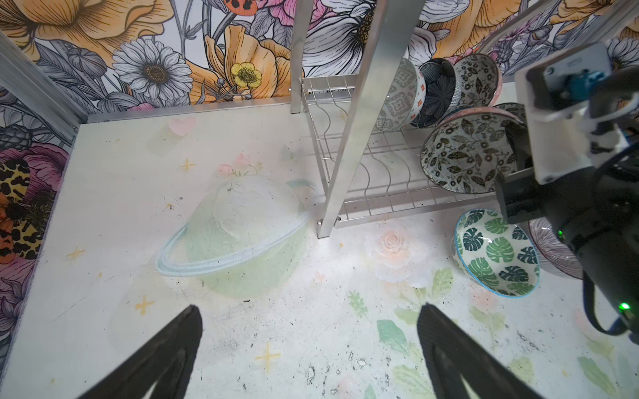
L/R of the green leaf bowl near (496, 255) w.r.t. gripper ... right
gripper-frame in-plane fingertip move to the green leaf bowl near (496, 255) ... 0.31 m to the right / 0.16 m down
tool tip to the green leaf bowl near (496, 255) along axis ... 0.22 m
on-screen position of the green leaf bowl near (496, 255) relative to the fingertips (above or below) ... above
